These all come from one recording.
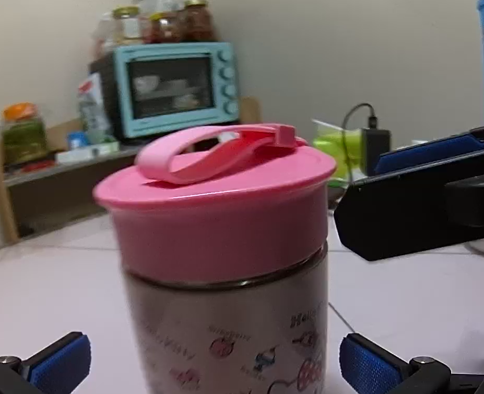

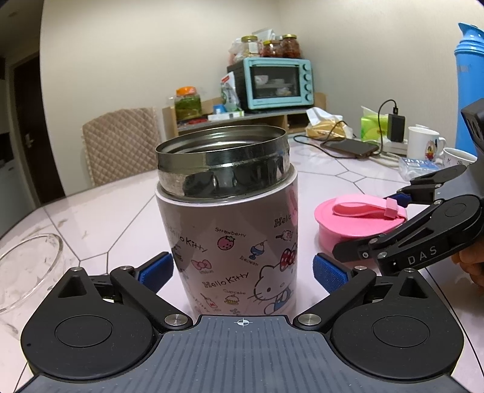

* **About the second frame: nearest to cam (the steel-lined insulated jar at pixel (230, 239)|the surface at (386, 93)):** steel-lined insulated jar at pixel (230, 239)
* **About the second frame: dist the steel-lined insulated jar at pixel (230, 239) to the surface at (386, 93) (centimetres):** 112.2
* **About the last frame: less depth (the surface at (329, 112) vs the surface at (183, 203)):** surface at (183, 203)
